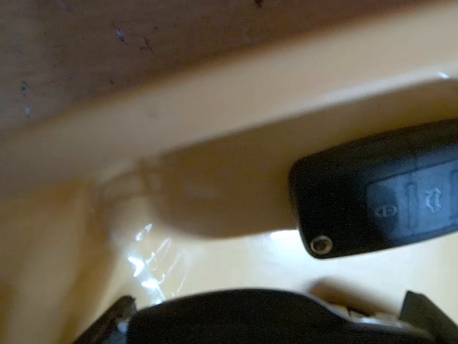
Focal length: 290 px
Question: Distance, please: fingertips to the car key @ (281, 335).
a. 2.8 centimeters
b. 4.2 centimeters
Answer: a. 2.8 centimeters

